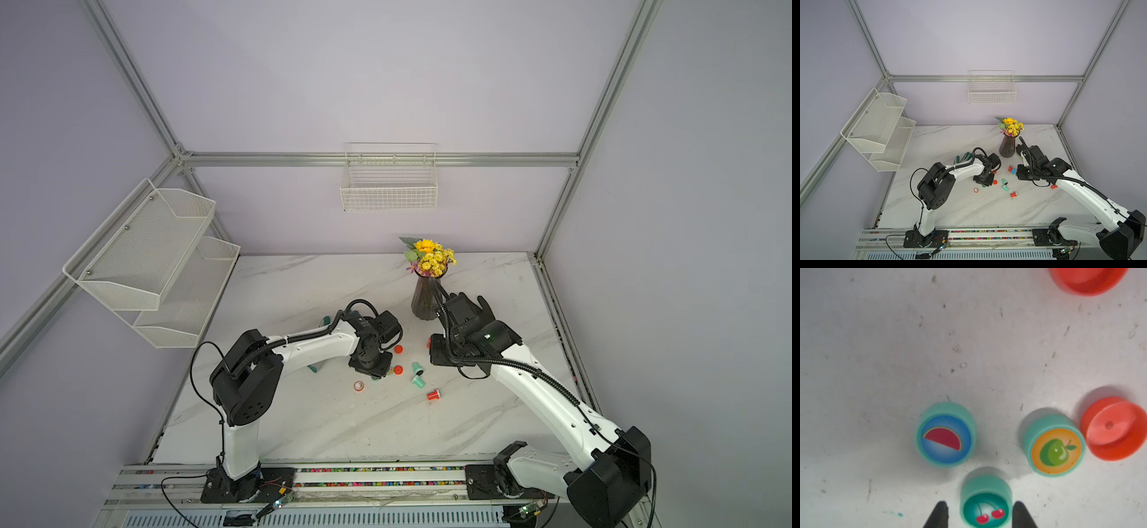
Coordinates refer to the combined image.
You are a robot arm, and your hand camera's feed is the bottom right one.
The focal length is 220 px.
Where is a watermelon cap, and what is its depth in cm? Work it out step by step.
Pixel: (945, 437)
Endpoints: (943, 466), (948, 402)
Span in the image = √((948 - 943)² + (466 - 402)²) = 64 px
Actual span ≈ 2.7 cm
Distance = focal length × actual span / span in the image = 220 × 2.7 / 64 = 9.3 cm
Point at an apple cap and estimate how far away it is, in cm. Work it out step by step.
Pixel: (1055, 448)
Endpoints: (1040, 418), (1067, 473)
Span in the image = √((1067 - 1040)² + (473 - 418)²) = 61 px
Actual span ≈ 2.7 cm
Distance = focal length × actual span / span in the image = 220 × 2.7 / 61 = 9.7 cm
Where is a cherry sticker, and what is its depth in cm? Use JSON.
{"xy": [986, 510], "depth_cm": 10.5}
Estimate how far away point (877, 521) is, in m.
0.116
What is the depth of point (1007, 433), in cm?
10.1
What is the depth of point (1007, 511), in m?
0.106
